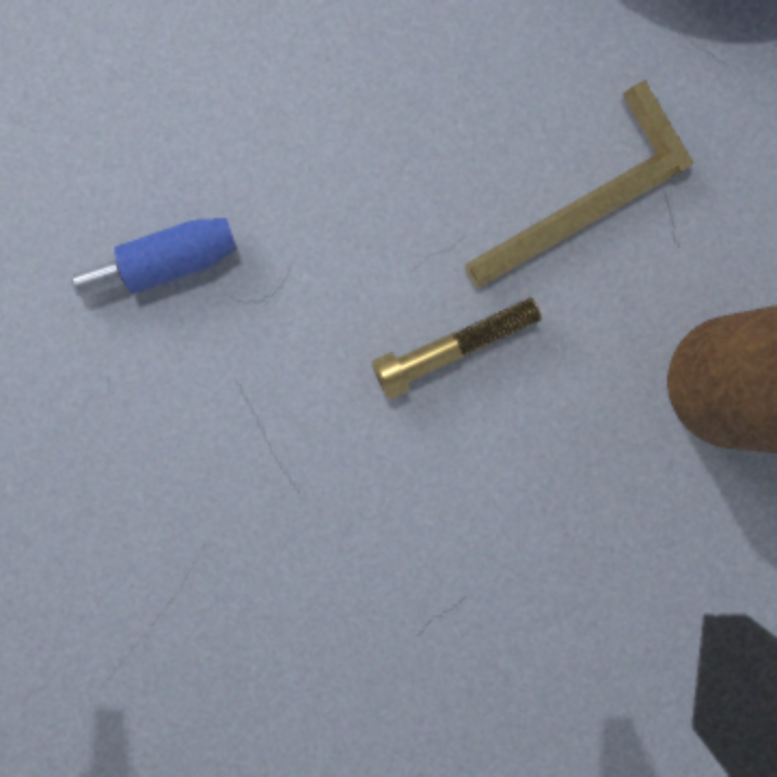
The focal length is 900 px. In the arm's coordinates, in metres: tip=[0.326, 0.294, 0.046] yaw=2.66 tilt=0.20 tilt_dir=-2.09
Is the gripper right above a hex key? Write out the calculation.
Hex key: pixel (596, 199)
Spot straight below the gripper: (294, 543)
Offset right in the picture: about 0.064 m
Offset up in the picture: about 0.075 m
Picture right, in the arm's axes = (cos(yaw), sin(yaw)) = (cos(2.66), sin(2.66)) = (-0.886, 0.463)
Picture up, in the arm's axes = (-sin(yaw), cos(yaw)) = (-0.463, -0.886)
Move = offset right * picture right + offset up * picture up = 0.064 * (-0.886, 0.463) + 0.075 * (-0.463, -0.886) = (-0.091, -0.037) m
New position = tip + move = (0.326, 0.294) + (-0.091, -0.037) = (0.235, 0.257) m
Length of the move = sqrt((-0.091)^2 + (-0.037)^2) = 0.098 m
Lined up (within 0.02 m)? 0.098 >= 0.02, so no
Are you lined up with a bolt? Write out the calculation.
Bolt: pixel (452, 346)
Spot straight below the gripper: (294, 543)
Offset right in the picture: about 0.032 m
Offset up in the picture: about 0.043 m
Picture right, in the arm's axes = (cos(yaw), sin(yaw)) = (cos(2.66), sin(2.66)) = (-0.886, 0.463)
Picture up, in the arm's axes = (-sin(yaw), cos(yaw)) = (-0.463, -0.886)
Move = offset right * picture right + offset up * picture up = 0.032 * (-0.886, 0.463) + 0.043 * (-0.463, -0.886) = (-0.048, -0.023) m
New position = tip + move = (0.326, 0.294) + (-0.048, -0.023) = (0.278, 0.271) m
Length of the move = sqrt((-0.048)^2 + (-0.023)^2) = 0.053 m
Lined up (within 0.02 m)? 0.053 >= 0.02, so no
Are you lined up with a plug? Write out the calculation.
Plug: pixel (160, 257)
Spot straight below the gripper: (294, 543)
Offset right in the picture: about -0.029 m
Offset up in the picture: about 0.060 m
Picture right, in the arm's axes = (cos(yaw), sin(yaw)) = (cos(2.66), sin(2.66)) = (-0.886, 0.463)
Picture up, in the arm's axes = (-sin(yaw), cos(yaw)) = (-0.463, -0.886)
Move = offset right * picture right + offset up * picture up = -0.029 * (-0.886, 0.463) + 0.060 * (-0.463, -0.886) = (-0.002, -0.067) m
New position = tip + move = (0.326, 0.294) + (-0.002, -0.067) = (0.324, 0.227) m
Length of the move = sqrt((-0.002)^2 + (-0.067)^2) = 0.067 m
Lined up (within 0.02 m)? 0.067 >= 0.02, so no
